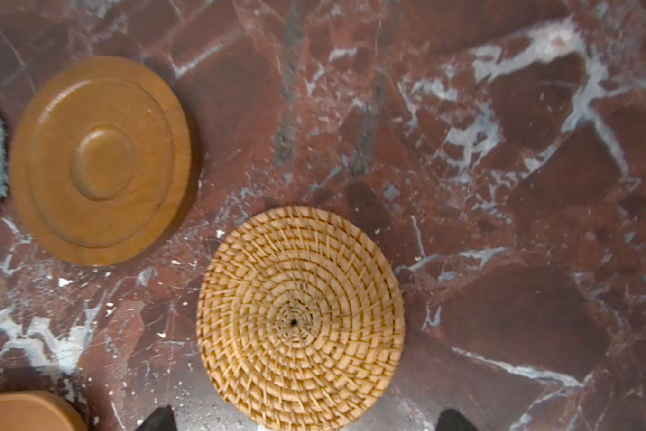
Please report the distance between the fingertips and the rattan coaster @ (301, 307). (in inches) Answer: 2.8 inches
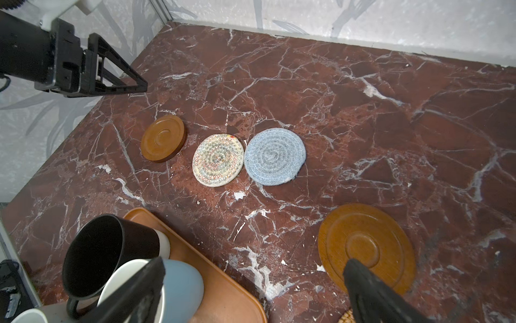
Please report the distance between the fingertips and the tray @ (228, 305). (in inches) Answer: 8.3 inches
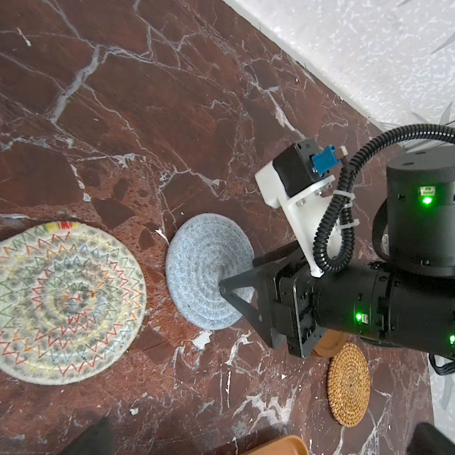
Please report the distance between the fingertips and the wooden coaster @ (348, 367). (in inches) Answer: 15.1 inches
